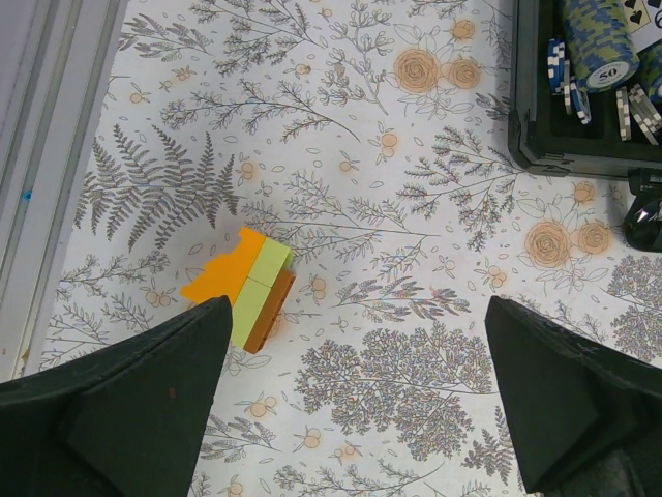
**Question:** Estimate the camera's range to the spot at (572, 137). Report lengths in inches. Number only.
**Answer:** 12.5

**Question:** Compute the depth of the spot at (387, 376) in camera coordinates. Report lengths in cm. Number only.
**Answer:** 34.6

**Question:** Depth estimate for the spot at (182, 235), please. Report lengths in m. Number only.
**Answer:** 0.360

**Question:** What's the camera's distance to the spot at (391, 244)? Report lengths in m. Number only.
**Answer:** 0.356

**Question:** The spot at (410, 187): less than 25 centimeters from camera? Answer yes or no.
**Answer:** no

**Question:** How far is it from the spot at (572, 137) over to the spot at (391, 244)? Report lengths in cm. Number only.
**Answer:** 15.9

